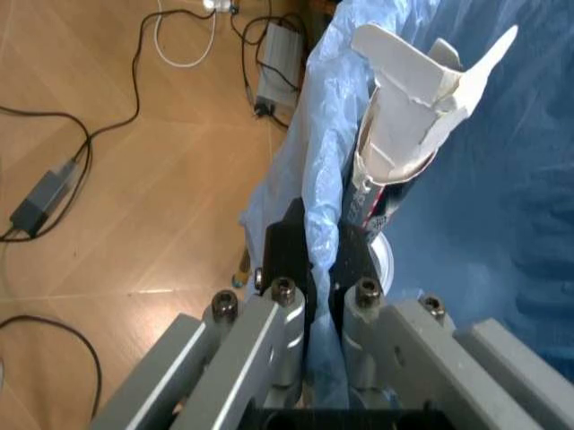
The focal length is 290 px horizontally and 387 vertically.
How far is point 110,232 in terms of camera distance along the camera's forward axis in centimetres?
78.8

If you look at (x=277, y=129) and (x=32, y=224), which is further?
(x=277, y=129)

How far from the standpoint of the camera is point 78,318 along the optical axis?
716 millimetres

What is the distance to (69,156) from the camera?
815 mm

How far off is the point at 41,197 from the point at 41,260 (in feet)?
0.402

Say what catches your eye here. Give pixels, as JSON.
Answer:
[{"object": "crumpled white carton", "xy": [421, 99]}]

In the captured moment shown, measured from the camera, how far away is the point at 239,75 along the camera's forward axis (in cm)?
103.1

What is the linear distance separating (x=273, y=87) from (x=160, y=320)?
0.656 metres

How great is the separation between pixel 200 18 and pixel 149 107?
336 mm

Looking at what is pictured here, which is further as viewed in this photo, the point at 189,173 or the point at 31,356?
the point at 189,173

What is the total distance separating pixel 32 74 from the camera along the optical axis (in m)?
0.853

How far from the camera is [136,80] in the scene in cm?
93.0

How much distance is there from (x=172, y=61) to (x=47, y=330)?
2.270ft

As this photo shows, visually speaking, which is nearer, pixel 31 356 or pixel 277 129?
pixel 31 356

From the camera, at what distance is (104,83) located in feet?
2.949

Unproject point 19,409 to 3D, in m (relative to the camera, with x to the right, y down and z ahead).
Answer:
(-0.599, 0.329, 0.642)

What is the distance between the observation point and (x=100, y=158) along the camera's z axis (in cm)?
83.5

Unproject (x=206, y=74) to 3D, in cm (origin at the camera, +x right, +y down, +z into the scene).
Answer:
(-27.6, -35.9, 99.9)
